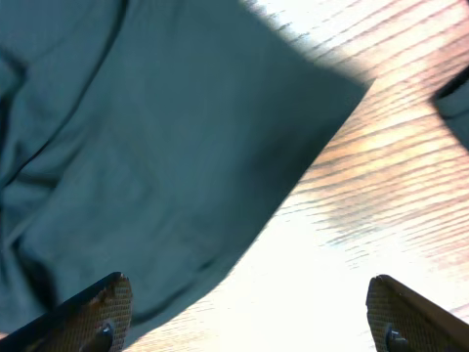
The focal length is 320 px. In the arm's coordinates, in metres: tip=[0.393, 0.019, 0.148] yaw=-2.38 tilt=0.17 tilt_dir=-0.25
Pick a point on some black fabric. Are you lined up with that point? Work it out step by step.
Black fabric: at (139, 118)
Where the gripper would land: (268, 164)
Offset right in the image ≈ -0.100 m
Offset up in the image ≈ 0.032 m
Image right, in the arm's axes = (cos(yaw), sin(yaw)) = (cos(-2.38), sin(-2.38)) = (-0.724, -0.690)
Image up, in the arm's axes = (-sin(yaw), cos(yaw)) = (0.690, -0.724)
Move = offset right * image right + offset up * image up = -0.100 * (-0.724, -0.690) + 0.032 * (0.690, -0.724) = (0.094, 0.046) m
New position = tip + move = (0.393, 0.019) + (0.094, 0.046) = (0.487, 0.065) m
Distance to move = sqrt(0.094^2 + 0.046^2) = 0.105 m
Lined up (within 0.02 m)? 0.105 >= 0.02, so no
